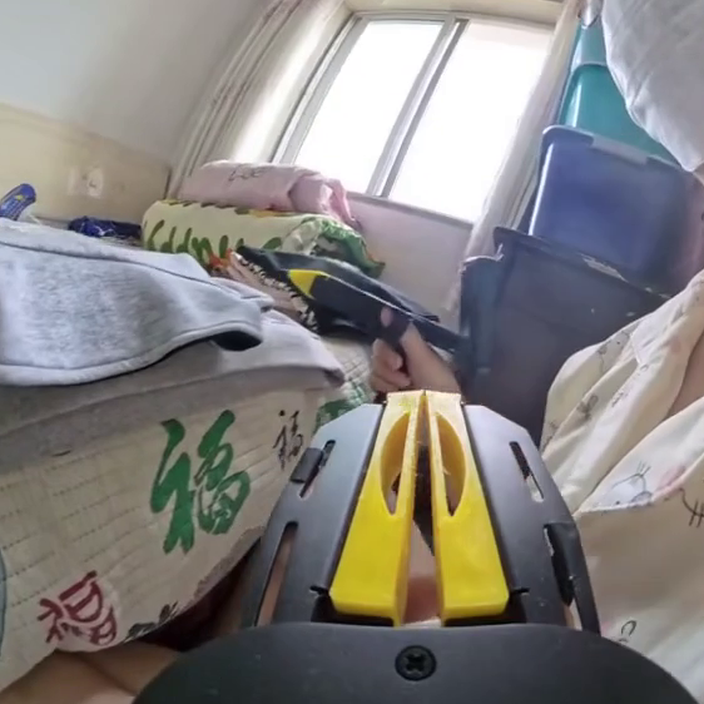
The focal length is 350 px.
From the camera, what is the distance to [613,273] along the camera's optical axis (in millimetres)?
1061

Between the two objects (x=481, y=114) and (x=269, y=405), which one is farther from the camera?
(x=481, y=114)

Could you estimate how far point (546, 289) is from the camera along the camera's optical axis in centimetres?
121.8

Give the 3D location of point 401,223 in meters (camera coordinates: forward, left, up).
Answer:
(2.501, -0.336, 0.946)

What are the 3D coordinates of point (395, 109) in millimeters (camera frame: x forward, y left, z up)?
(2921, -302, 2298)

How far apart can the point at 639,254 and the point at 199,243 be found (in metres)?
2.251

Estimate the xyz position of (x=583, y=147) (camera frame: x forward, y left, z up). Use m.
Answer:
(1.147, -0.920, 0.907)

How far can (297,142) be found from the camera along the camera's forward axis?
339.9 centimetres

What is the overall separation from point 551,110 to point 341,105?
86.62 inches

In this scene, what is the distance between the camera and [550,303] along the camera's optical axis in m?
1.218

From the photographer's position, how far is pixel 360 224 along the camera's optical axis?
2.606 m

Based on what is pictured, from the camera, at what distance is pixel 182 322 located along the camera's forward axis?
0.382 m

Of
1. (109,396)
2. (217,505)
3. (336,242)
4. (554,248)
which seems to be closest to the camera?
(109,396)

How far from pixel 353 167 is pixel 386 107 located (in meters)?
0.696

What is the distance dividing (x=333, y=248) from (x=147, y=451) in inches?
71.60

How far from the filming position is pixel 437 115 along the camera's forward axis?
2715 millimetres

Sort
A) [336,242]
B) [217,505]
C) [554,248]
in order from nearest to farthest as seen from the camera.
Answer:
[217,505], [554,248], [336,242]

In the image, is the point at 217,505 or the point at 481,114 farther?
the point at 481,114

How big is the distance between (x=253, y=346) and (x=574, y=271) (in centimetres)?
120.9

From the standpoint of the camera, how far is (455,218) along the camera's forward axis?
7.656 ft

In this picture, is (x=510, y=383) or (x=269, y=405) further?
(x=510, y=383)

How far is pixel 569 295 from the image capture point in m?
1.173

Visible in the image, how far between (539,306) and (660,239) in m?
0.614
